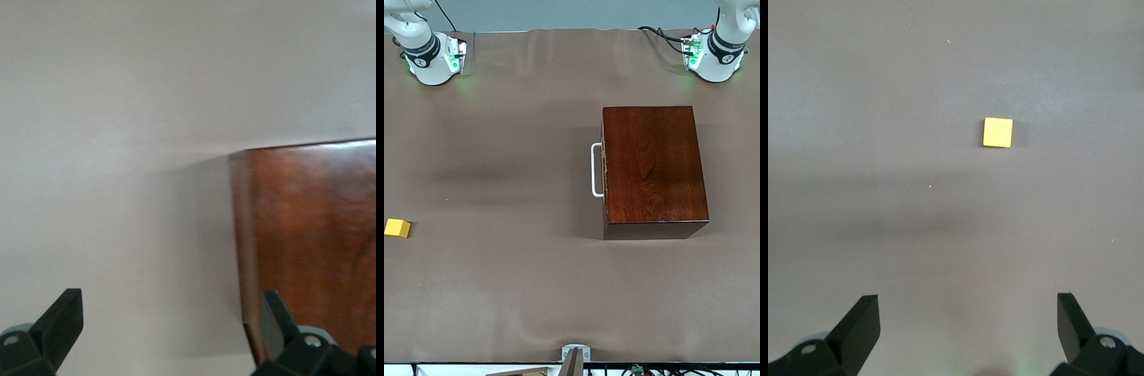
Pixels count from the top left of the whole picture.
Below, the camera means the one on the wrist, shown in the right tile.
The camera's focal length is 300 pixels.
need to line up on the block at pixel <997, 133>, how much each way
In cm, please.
That's 3.2 centimeters to the right and 11.5 centimeters up.
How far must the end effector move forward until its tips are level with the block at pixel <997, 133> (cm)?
That'd be 40.1 centimeters.
